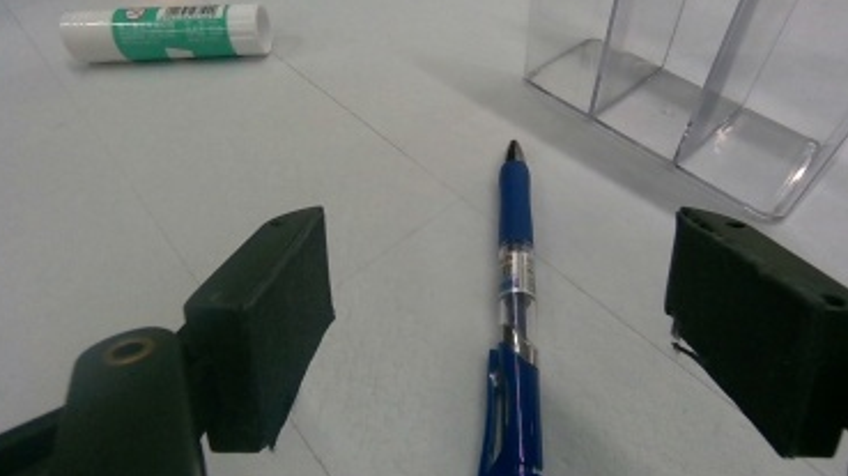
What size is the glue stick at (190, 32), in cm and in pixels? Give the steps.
Physical size ≈ 10.0 cm
Edge pixels: (63, 37), (270, 29)
Size in pixels = √((270 − 63)² + (37 − 29)²) = 207 px
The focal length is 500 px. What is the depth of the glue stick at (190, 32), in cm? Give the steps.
Distance from the camera = focal length × physical size / size in pixels = 500 × 10.0 / 207 = 24.2 cm
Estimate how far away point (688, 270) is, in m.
0.093
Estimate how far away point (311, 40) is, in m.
0.272
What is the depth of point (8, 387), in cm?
14.7
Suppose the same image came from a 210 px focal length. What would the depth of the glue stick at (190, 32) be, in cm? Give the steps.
Distance from the camera = focal length × physical size / size in pixels = 210 × 10.0 / 207 = 10.1 cm
